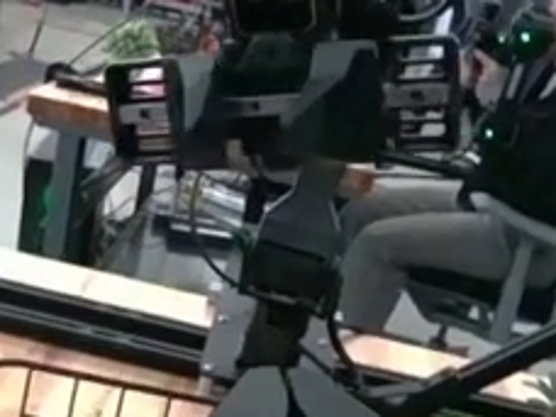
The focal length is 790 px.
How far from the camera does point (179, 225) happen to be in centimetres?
282.1

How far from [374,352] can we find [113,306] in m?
0.274

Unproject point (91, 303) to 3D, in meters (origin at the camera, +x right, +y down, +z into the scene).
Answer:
(-0.190, 0.097, 0.785)

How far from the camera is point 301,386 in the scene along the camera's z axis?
0.095 m

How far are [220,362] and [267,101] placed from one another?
35.4 centimetres

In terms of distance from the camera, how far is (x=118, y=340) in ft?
2.397

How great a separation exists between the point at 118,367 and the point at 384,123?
396 mm

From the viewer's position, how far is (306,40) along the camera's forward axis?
0.424 metres

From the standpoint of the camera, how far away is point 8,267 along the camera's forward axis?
82.8 centimetres

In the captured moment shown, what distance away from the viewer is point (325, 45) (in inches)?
16.78

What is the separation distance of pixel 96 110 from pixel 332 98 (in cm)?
136.5

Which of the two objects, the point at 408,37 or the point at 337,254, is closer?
the point at 408,37

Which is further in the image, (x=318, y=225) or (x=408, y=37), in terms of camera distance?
(x=318, y=225)

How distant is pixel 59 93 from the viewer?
1.751m

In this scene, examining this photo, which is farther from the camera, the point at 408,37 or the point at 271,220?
the point at 271,220

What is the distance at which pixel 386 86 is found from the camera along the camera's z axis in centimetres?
43.4

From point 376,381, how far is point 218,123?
0.425 m

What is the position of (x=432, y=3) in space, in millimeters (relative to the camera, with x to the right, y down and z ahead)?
(82, -109, 439)

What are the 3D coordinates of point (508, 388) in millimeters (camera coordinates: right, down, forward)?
(231, 183, 800)

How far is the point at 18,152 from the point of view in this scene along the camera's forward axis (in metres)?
3.926

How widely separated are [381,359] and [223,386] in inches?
7.58
